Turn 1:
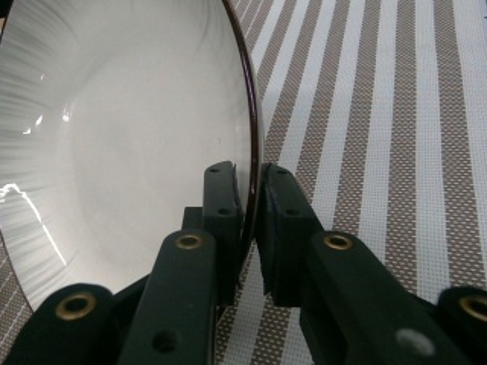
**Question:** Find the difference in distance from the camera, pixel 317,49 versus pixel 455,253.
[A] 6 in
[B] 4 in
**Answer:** B

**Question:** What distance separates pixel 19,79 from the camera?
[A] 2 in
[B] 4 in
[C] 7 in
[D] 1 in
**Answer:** C

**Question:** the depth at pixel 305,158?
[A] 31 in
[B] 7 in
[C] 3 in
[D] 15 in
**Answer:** B

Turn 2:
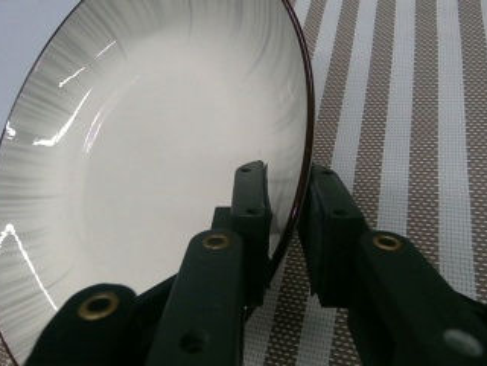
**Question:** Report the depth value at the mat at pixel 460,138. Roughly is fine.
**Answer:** 6 in

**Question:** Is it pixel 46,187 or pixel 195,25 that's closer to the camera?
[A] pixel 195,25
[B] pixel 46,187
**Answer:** A

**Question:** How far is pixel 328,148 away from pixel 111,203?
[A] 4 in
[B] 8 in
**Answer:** A

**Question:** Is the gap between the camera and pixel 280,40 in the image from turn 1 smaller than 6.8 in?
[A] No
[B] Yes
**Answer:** A

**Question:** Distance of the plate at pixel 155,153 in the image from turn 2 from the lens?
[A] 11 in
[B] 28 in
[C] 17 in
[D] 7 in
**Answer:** D

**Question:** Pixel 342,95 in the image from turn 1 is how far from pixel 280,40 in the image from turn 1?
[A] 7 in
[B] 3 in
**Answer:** B

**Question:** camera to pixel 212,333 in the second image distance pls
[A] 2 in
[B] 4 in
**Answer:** A

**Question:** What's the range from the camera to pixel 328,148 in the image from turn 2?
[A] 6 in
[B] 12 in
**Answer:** A

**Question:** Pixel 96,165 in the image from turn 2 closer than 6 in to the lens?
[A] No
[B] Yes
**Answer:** A

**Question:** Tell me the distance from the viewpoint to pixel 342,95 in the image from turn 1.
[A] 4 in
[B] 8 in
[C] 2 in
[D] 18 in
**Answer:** B

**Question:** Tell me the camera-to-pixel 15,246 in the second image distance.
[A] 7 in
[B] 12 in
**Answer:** A

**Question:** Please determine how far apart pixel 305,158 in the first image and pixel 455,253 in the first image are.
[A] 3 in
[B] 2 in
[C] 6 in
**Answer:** A

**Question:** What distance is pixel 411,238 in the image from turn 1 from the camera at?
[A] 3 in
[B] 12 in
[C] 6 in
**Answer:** C

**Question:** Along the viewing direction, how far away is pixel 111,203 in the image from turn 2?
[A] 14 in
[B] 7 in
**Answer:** B

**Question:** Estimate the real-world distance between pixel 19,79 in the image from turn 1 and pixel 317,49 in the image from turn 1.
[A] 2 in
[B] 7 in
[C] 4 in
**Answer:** B

